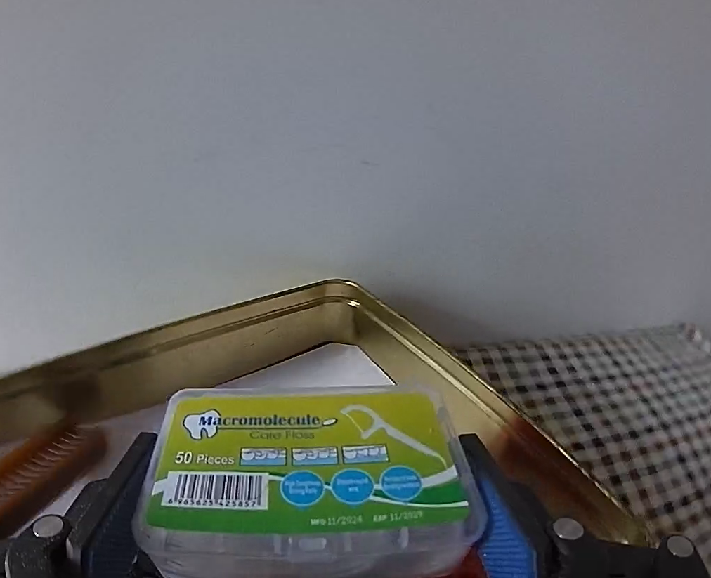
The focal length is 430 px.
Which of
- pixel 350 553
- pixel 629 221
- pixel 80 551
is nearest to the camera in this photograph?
pixel 80 551

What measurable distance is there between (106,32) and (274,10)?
0.110 m

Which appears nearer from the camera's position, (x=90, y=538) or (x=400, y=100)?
(x=90, y=538)

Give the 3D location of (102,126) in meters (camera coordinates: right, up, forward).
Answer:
(-0.166, 0.113, 0.244)

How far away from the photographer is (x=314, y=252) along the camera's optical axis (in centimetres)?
32.7

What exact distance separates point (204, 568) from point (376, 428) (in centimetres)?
5.5

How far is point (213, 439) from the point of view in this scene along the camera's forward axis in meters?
0.100

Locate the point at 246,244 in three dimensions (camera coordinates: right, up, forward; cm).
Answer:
(-7.9, 3.3, 31.2)

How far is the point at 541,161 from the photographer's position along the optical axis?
31.6cm

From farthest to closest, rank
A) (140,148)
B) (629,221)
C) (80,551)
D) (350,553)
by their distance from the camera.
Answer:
(629,221) → (140,148) → (350,553) → (80,551)

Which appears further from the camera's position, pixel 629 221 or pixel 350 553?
pixel 629 221

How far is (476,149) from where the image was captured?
31.0 centimetres

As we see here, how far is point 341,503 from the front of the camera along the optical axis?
89 mm

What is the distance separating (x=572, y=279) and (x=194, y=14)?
1.207ft

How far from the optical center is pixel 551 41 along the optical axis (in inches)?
10.48

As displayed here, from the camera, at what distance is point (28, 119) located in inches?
8.83

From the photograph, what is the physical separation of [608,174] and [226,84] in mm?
308

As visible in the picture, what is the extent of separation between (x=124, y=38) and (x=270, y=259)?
0.635ft

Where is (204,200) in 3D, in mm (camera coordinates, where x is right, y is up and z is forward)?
(-104, 64, 290)

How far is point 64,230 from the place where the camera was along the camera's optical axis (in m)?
0.269

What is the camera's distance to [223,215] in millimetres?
298

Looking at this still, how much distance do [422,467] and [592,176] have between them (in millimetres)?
322

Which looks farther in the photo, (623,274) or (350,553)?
(623,274)
